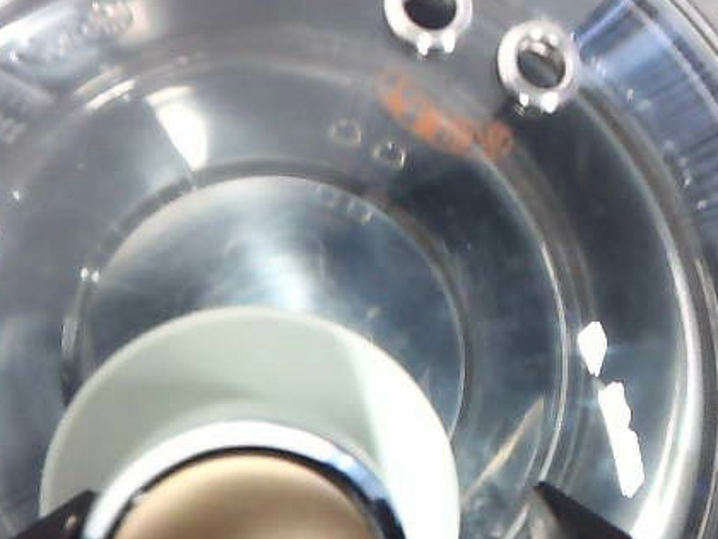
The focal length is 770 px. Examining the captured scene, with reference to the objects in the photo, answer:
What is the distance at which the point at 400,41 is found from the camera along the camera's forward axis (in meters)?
0.164

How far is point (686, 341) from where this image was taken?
0.188m

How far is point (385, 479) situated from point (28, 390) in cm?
16.1

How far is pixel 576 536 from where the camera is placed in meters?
0.104

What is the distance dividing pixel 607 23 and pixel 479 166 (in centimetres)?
8.7

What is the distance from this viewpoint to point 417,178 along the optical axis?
250mm

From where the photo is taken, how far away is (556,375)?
24.9 cm

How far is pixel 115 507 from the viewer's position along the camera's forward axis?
4.04 inches

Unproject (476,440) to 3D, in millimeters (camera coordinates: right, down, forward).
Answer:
(40, 59, 266)

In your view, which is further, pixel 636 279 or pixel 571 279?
pixel 571 279

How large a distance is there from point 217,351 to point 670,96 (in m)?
0.106

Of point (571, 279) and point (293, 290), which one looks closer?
point (571, 279)

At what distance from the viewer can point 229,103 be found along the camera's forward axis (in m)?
0.220

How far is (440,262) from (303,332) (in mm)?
144

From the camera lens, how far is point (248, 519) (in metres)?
0.103

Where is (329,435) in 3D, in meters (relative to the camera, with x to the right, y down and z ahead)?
(-0.004, 0.024, 0.109)

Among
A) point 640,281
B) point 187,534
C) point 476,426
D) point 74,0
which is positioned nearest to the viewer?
point 187,534

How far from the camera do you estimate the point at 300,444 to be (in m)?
0.104

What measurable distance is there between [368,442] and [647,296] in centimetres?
10.9

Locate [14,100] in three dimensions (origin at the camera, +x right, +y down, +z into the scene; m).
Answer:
(-0.082, -0.040, 0.185)

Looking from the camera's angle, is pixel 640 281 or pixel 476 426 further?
pixel 476 426

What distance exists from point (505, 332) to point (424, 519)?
0.138 metres

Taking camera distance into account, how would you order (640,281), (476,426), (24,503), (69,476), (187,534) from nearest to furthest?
(187,534)
(69,476)
(640,281)
(24,503)
(476,426)
